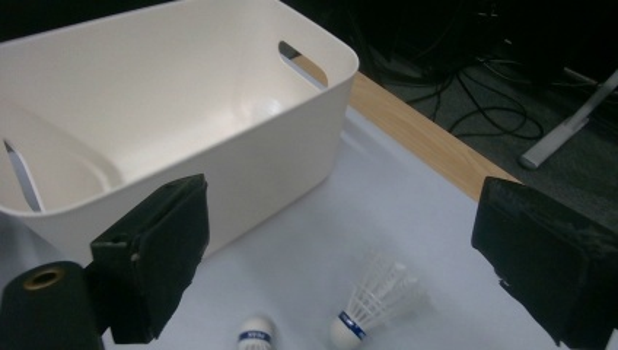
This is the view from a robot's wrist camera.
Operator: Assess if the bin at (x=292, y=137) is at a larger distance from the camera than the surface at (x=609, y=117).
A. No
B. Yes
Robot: A. No
